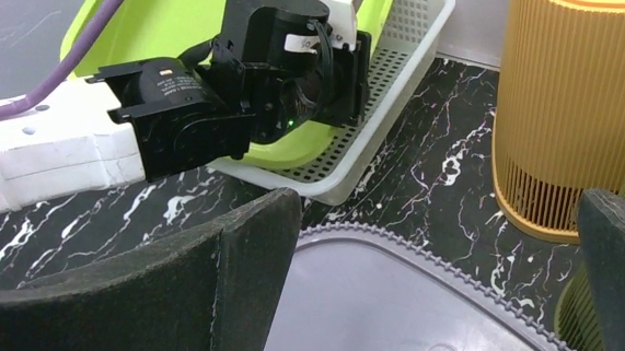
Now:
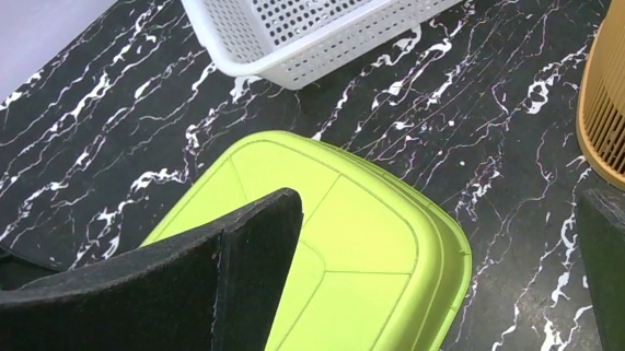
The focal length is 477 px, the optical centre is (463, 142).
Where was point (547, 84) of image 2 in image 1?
[458, 158]
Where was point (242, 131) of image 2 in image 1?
hidden
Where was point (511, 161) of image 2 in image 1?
[437, 228]
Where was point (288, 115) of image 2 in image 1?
hidden
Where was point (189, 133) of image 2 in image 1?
hidden
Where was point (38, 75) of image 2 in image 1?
out of view
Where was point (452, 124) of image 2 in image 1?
[380, 206]
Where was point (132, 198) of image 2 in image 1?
hidden
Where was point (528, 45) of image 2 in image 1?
[436, 129]
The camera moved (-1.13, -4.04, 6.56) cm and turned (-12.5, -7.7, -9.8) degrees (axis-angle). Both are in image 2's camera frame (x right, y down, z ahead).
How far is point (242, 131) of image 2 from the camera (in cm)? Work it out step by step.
Match in image 1: hidden, so can't triangulate
Depth by eye: about 53.7 cm
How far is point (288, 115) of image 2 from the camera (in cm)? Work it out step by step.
Match in image 1: hidden, so can't triangulate
Depth by eye: about 54.0 cm
